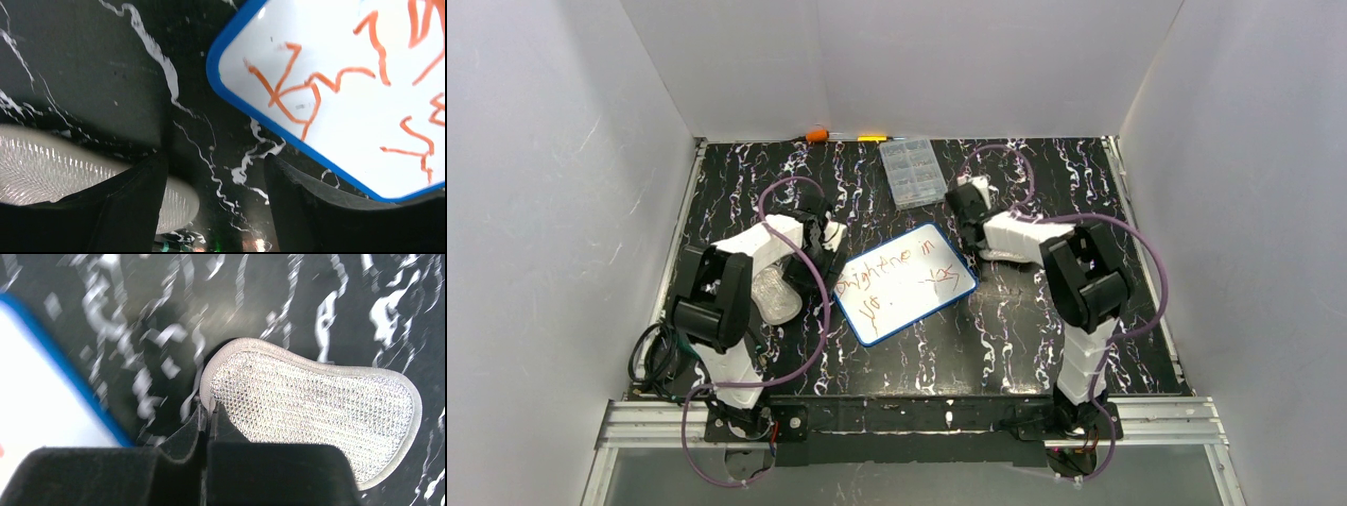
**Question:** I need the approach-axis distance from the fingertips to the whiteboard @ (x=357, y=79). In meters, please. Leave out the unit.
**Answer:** 0.009

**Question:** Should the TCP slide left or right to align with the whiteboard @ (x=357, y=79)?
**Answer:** right

